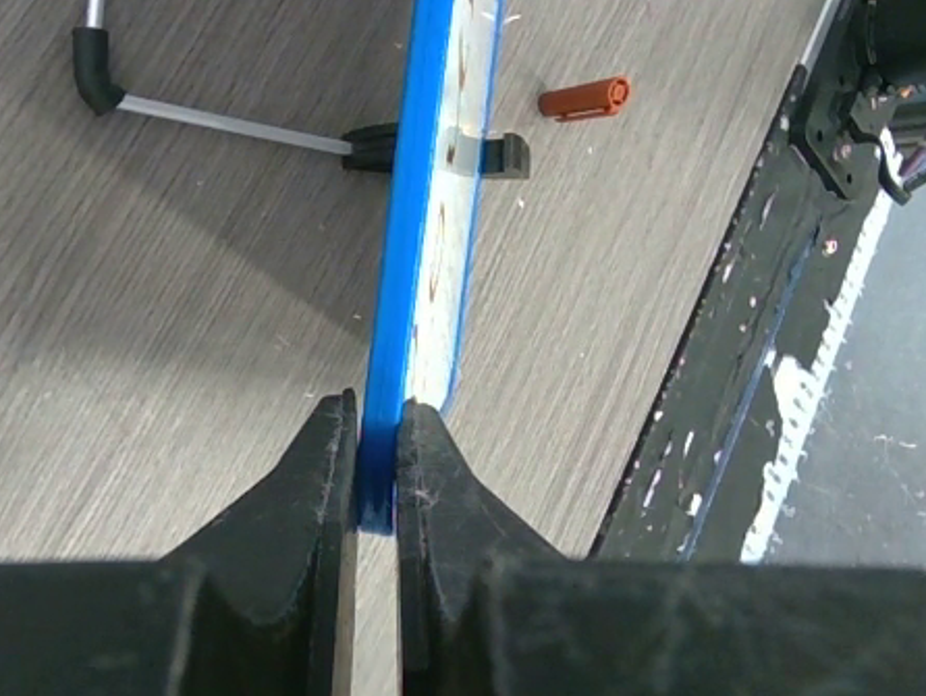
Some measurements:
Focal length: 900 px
Query: How far does the arm still need to advance before the fingertips are even with the small red-brown marker cap at (596, 98)? A rough figure will do. Don't use digits.
Result: Two hundred sixteen millimetres.
Query: How far is the small red-brown marker cap at (596, 98) displaced sideways from the gripper fingers? A rough figure will do. Don't use digits.
Result: Eighty-eight millimetres right.
